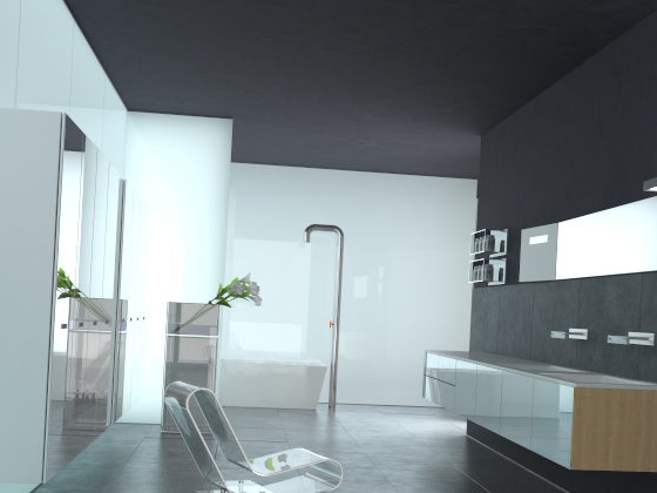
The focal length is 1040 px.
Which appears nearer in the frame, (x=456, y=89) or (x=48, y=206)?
(x=48, y=206)

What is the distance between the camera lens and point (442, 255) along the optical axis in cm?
1697

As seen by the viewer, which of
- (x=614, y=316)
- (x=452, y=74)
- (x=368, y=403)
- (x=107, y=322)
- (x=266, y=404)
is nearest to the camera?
(x=614, y=316)

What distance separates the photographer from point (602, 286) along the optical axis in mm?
8266

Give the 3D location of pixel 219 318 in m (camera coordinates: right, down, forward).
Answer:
(-1.32, 0.89, 12.81)

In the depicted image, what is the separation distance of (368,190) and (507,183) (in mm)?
5420

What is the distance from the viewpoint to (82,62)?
942 centimetres

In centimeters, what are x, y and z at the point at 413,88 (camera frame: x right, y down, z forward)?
(87, -161, 1070)

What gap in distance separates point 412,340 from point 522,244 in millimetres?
6667

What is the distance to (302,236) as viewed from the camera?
16.8 m

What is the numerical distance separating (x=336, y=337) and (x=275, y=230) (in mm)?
2067

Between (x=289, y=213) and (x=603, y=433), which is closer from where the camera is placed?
(x=603, y=433)

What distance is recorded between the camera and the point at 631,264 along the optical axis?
7607mm

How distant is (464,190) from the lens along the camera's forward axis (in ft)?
56.0

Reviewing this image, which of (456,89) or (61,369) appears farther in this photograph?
(456,89)

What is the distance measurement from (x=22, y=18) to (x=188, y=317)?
5.53 metres

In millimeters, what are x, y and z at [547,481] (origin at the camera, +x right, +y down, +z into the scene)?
(2016, 2168, 9388)

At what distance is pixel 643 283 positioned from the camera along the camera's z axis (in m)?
7.40

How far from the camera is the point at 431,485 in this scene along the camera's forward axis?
29.3 ft

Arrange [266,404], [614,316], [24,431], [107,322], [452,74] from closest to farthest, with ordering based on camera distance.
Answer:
[24,431] < [614,316] < [107,322] < [452,74] < [266,404]

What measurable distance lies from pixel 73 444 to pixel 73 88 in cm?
324

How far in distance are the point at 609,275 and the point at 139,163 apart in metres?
6.66

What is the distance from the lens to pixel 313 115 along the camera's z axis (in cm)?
1250
